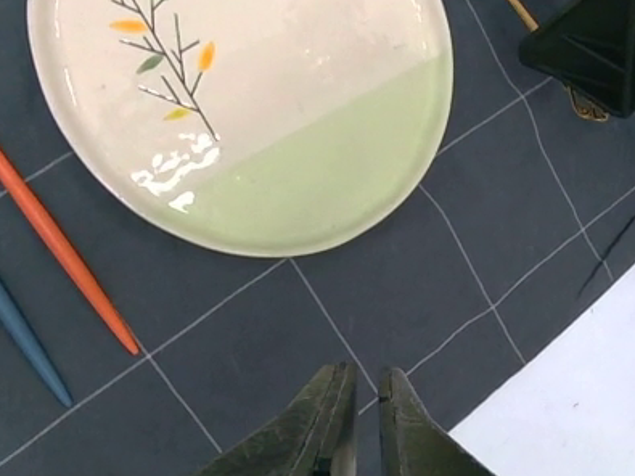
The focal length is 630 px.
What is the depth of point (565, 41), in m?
0.314
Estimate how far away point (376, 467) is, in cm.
36.1
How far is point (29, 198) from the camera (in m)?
0.281
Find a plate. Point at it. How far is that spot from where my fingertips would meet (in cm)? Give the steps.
Where the fingertips would meet: pixel (366, 375), depth: about 15.0 cm
Plate: pixel (245, 71), depth: about 31.5 cm
Ahead = object depth - fingertip depth = 31.5 - 15.0 = 16.5 cm
Right of the fingertips: about -6.6 cm
Down from the fingertips: about -13.4 cm
Straight-line distance = sqrt(ahead^2 + right^2 + down^2) = sqrt(16.5^2 + (-6.6)^2 + (-13.4)^2) = 22.3 cm
